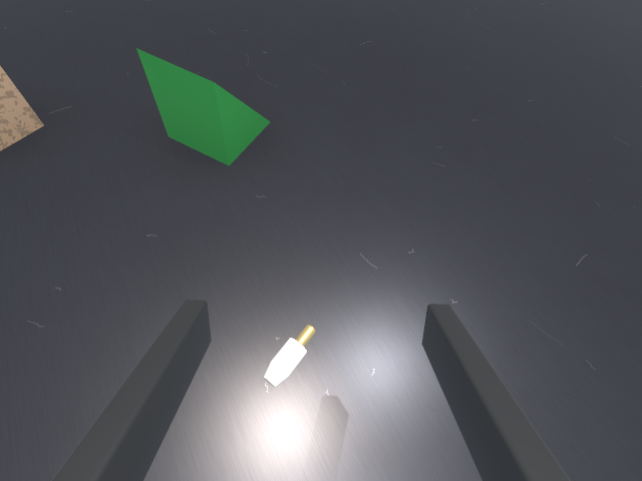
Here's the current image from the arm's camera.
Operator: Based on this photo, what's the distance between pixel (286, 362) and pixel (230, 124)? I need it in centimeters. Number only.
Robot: 14
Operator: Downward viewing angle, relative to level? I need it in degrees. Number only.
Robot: 58
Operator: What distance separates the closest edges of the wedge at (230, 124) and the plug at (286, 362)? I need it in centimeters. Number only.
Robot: 12
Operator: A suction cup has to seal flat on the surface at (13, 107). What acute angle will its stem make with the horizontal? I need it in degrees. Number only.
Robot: 0
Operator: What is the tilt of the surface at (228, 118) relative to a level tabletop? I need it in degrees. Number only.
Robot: 90
